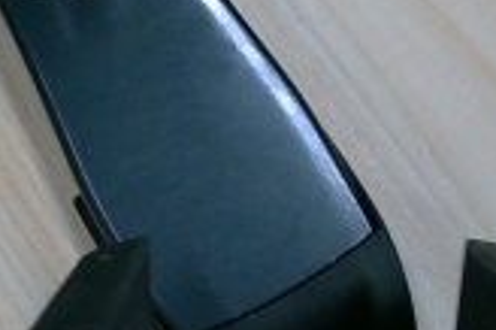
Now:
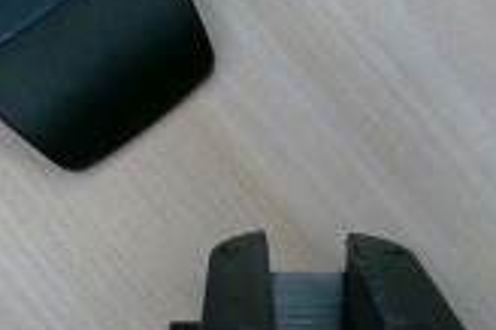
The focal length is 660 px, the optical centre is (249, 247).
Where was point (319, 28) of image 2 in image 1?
out of view
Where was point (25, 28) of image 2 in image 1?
[251, 311]
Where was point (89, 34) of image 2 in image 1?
[311, 324]
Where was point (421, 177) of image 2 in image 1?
out of view
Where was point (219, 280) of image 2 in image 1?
on the gripper
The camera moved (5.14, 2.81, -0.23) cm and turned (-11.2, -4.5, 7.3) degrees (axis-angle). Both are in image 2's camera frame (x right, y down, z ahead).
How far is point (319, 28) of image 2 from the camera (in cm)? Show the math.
Match in image 1: out of view, so can't triangulate
Estimated depth ≈ 13.5 cm
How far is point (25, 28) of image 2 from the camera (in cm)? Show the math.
Match in image 1: (251, 311)
Lens distortion: small
With the camera's turn undone = (251, 311) rotated by (11.2, 4.5, -7.3) degrees = (303, 178)
Disparity in x = 303 - 25 = 278 px
Pixels from centre = 303 - 249 = 54 px
Depth = (focal length × move right - pixels from centre × move ahead) / disparity = (660 × 5.14 - 54 × (-0.23)) / 278 = (3392.4 - (-12.42)) / 278 = 3404.82 / 278 = 12.2 cm
